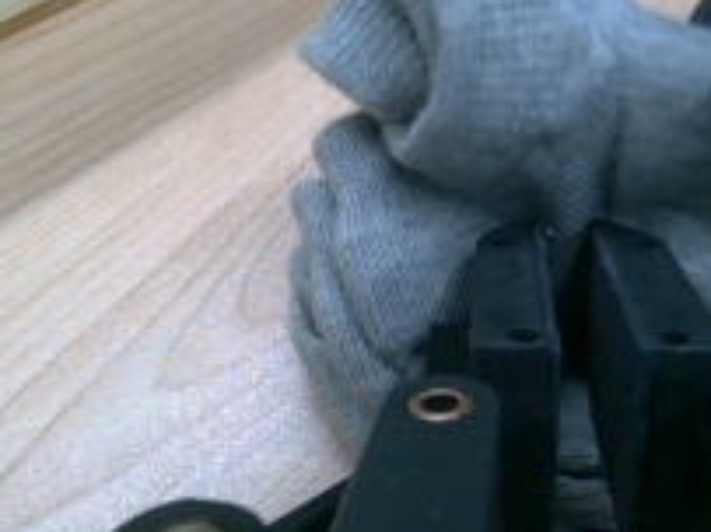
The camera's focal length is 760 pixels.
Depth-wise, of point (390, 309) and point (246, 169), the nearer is point (390, 309).
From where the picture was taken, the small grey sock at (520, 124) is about 7.6 centimetres away.
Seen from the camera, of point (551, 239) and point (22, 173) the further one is point (22, 173).
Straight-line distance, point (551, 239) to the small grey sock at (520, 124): 1.6 centimetres.
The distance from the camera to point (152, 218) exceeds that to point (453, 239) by 5.3 centimetres.
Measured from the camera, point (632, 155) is 7.8 centimetres away.
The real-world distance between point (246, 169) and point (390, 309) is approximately 6.6 centimetres.
